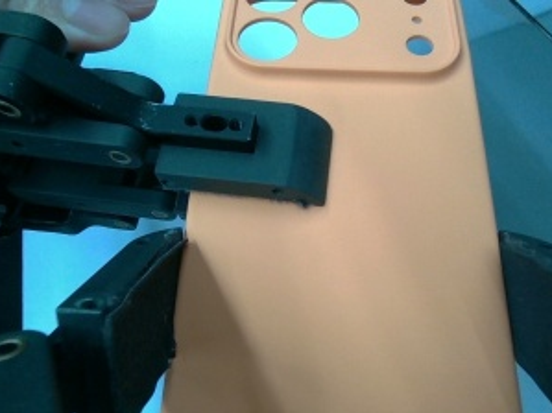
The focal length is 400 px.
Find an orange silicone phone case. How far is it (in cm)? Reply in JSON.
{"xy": [342, 327], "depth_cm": 7.9}
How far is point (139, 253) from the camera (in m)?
0.08
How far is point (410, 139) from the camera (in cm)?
8.9
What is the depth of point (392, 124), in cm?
9.0
